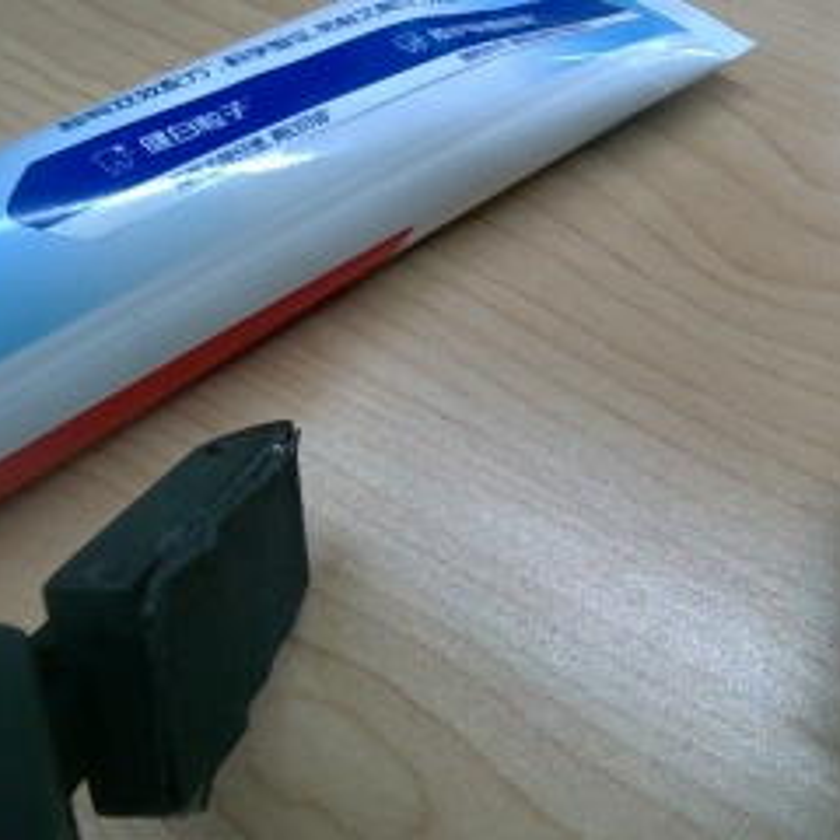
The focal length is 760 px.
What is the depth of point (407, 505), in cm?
10.9
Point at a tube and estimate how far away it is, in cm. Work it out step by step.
Pixel: (197, 194)
Endpoints: (131, 90), (275, 330)
Apparent size = √((275 - 131)² + (330 - 90)²) = 280 px
Actual size ≈ 3.8 cm
Depth = focal length × actual size / apparent size = 760 × 3.8 / 280 = 10.3 cm
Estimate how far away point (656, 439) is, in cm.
11.4
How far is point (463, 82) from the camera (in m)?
0.119
